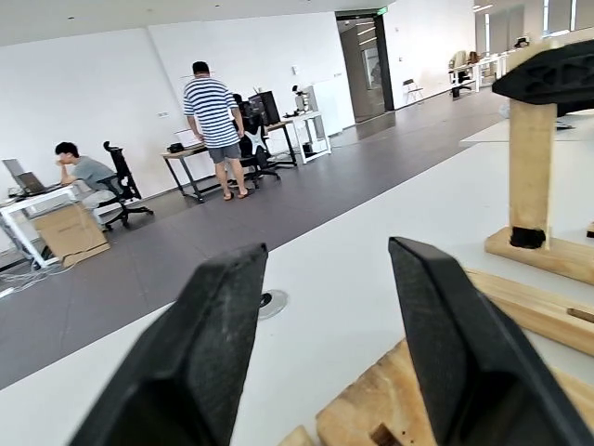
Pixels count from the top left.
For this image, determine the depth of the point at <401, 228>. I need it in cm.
It's about 45.8cm away.
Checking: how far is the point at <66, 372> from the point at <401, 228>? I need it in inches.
About 19.1in, straight-line.
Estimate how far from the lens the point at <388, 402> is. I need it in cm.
It's about 18.5cm away.
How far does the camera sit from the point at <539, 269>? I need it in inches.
About 11.8in.
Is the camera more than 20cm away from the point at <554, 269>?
yes
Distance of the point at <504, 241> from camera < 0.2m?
no
